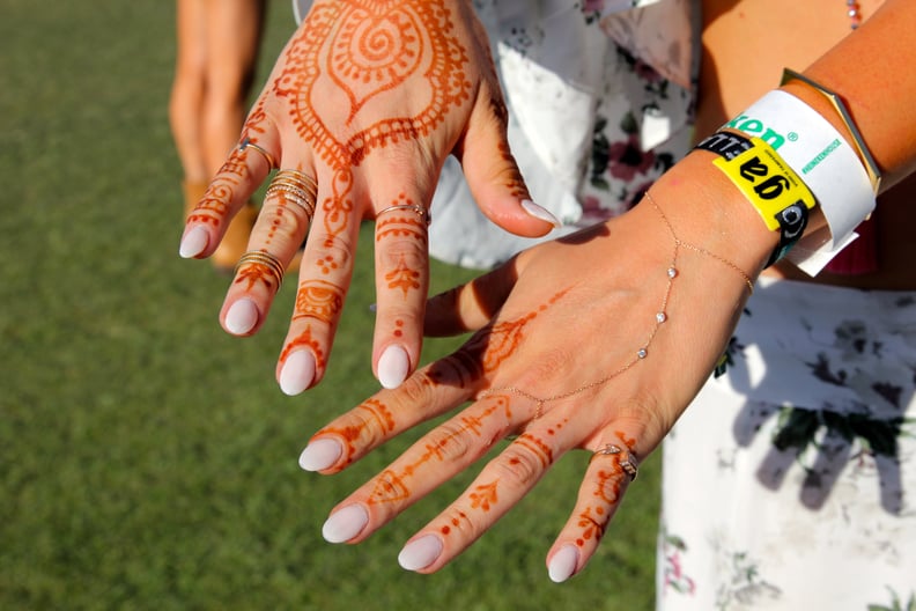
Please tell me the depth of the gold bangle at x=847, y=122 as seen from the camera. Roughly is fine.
Seen from the camera, the gold bangle at x=847, y=122 lies at a depth of 50 centimetres.
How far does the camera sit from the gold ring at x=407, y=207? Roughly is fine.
In this image, the depth of the gold ring at x=407, y=207 is roughly 51 centimetres.
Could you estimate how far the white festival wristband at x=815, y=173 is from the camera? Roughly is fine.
The estimated depth of the white festival wristband at x=815, y=173 from the camera is 51 centimetres.
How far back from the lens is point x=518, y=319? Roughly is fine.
Point x=518, y=319 lies at roughly 52 centimetres from the camera.
